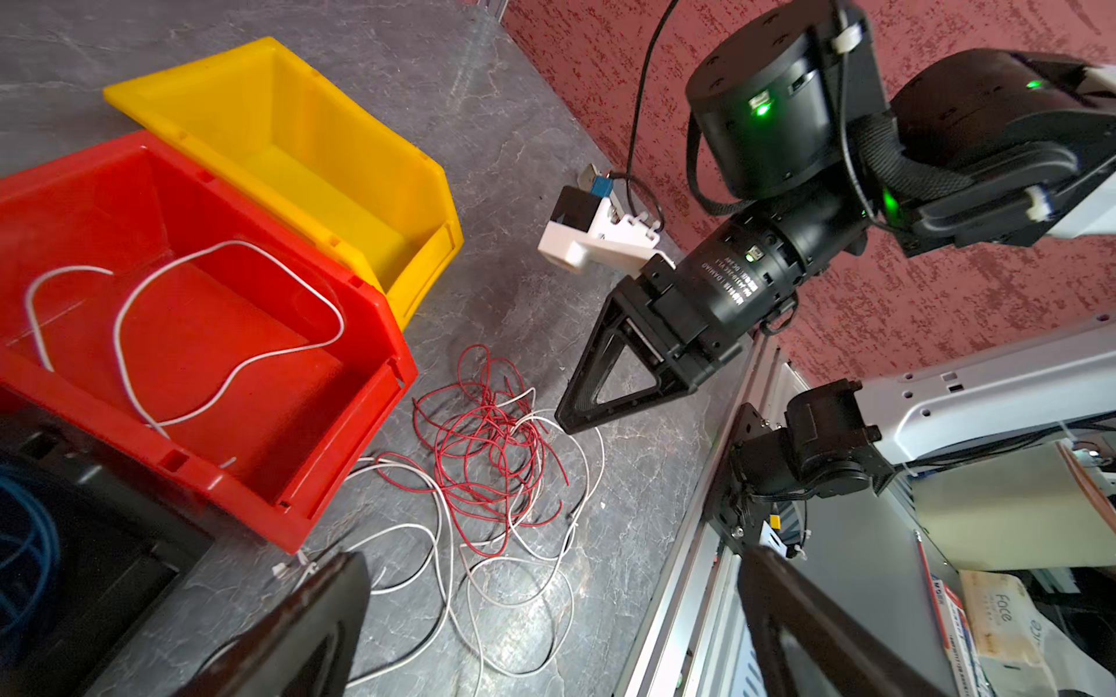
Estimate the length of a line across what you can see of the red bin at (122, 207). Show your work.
Physical span ≈ 12.4 cm
Edge pixels: (102, 440), (255, 207)
Span in pixels = √((255 - 102)² + (440 - 207)²) = 279 px
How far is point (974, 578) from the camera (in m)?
0.623
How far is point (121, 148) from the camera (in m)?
0.192
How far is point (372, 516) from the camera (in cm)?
24.9
